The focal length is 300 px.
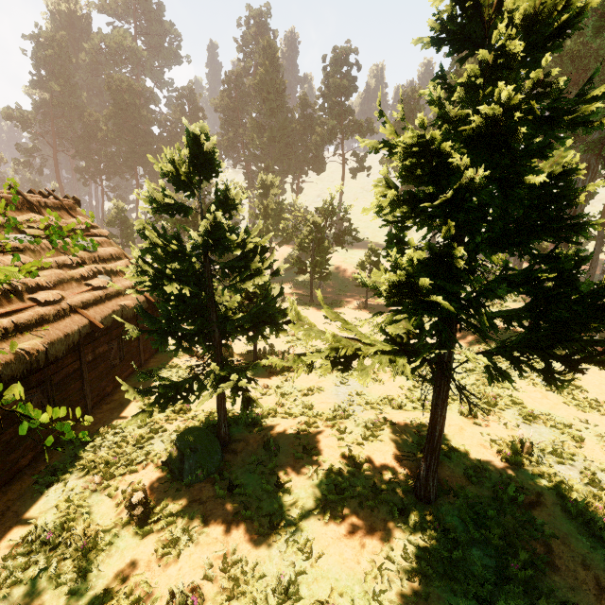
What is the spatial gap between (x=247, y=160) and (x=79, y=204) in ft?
157

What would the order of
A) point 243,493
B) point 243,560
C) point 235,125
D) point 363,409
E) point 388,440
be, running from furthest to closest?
point 235,125, point 363,409, point 388,440, point 243,493, point 243,560

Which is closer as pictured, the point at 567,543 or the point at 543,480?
the point at 567,543

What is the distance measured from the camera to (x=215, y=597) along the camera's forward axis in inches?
229

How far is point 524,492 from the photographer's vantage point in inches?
308

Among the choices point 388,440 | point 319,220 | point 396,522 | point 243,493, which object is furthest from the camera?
point 319,220

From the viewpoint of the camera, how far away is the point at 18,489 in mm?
7988

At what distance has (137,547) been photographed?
673 cm

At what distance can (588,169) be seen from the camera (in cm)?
2161

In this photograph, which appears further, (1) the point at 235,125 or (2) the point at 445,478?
(1) the point at 235,125

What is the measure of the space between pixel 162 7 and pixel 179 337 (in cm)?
9100

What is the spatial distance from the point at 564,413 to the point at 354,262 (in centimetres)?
3171

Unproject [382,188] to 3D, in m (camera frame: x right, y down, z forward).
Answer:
(1.96, -2.79, 7.41)

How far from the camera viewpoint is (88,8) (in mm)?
68750

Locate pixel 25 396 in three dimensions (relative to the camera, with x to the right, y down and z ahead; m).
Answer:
(-7.85, 2.67, 8.59)

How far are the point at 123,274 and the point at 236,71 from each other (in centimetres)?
5728

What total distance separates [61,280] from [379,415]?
1241 centimetres

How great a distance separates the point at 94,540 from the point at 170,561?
1.85 metres

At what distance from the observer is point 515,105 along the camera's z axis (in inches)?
160

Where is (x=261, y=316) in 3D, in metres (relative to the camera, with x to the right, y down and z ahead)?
(-1.14, 0.38, 8.38)

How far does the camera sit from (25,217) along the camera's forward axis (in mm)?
11578

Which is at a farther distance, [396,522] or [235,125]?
[235,125]

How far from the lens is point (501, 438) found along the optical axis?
986 centimetres
